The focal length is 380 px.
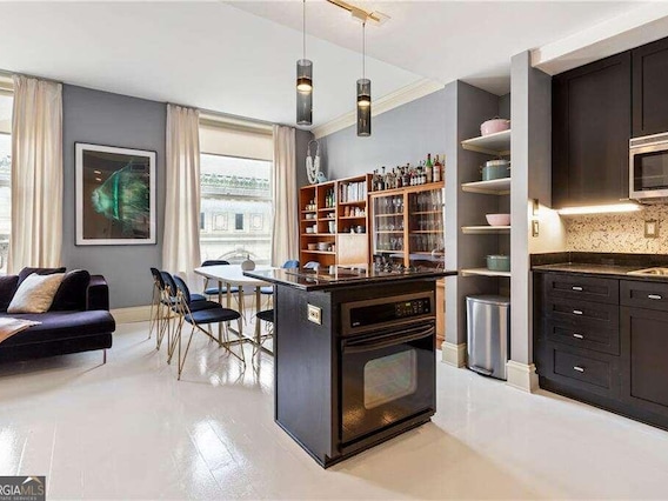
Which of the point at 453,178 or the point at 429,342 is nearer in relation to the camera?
the point at 429,342

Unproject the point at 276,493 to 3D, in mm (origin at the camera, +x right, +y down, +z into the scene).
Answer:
(-263, 1127, 1778)

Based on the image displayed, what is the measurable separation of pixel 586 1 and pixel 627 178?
122 cm

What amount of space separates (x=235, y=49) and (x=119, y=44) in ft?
3.62

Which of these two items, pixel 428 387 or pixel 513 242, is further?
pixel 513 242

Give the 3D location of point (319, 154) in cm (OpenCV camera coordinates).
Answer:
(-24, -161, 643)

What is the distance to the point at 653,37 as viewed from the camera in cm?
248

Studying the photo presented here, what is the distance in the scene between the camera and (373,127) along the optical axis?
526 centimetres

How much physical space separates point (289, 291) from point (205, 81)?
3.56m

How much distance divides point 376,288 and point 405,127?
3.30m

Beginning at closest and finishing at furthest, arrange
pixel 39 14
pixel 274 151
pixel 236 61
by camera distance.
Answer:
pixel 39 14, pixel 236 61, pixel 274 151

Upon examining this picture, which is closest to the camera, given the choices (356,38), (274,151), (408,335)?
(408,335)

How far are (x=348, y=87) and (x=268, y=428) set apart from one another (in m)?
3.90

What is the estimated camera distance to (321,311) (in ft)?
6.35

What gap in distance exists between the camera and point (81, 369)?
11.4 feet

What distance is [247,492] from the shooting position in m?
1.79

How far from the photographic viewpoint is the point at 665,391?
2251mm

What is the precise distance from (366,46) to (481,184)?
152 cm

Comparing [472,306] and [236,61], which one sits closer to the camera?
[472,306]

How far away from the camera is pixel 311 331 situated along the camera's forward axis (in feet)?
6.66

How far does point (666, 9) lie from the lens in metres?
2.25

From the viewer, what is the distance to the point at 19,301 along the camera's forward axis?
385 centimetres

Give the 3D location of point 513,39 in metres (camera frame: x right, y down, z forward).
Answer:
(1.32, -1.55, 2.76)
